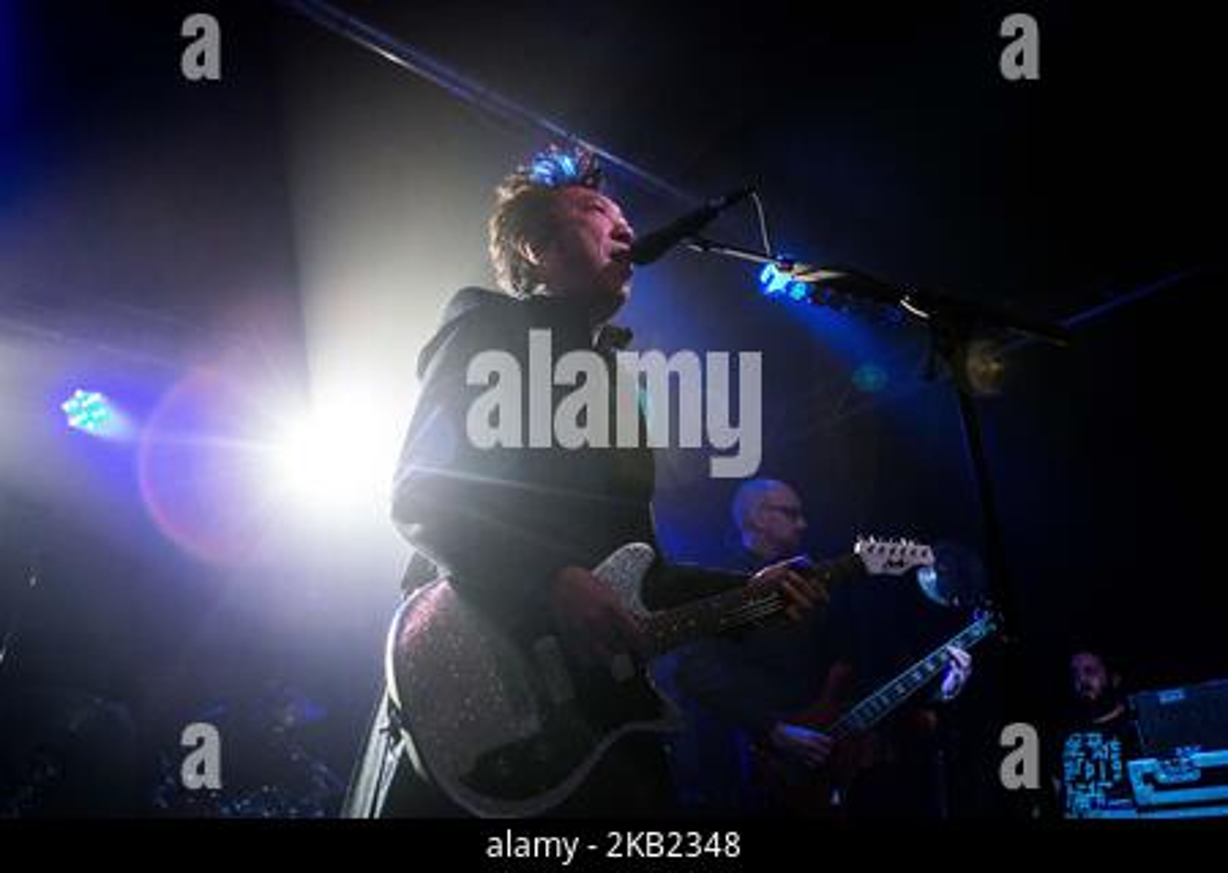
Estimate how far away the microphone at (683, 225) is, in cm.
249.0
